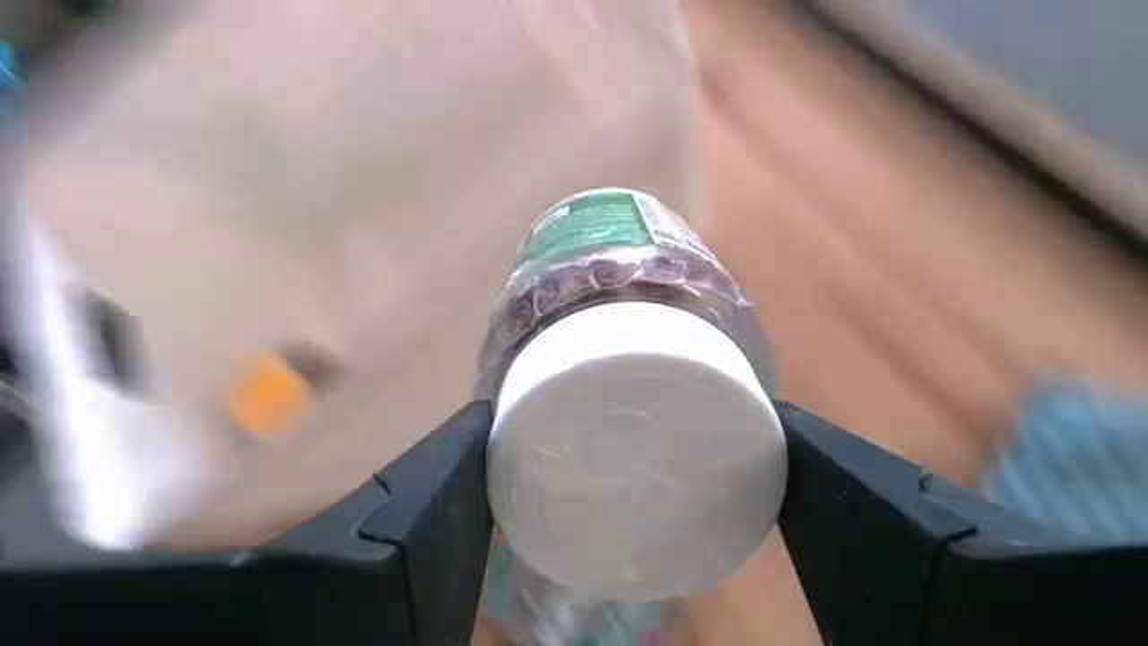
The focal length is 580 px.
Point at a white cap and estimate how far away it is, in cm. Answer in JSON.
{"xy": [635, 458], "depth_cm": 9.0}
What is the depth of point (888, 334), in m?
0.388
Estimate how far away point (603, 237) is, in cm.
12.1
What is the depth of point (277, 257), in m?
0.536
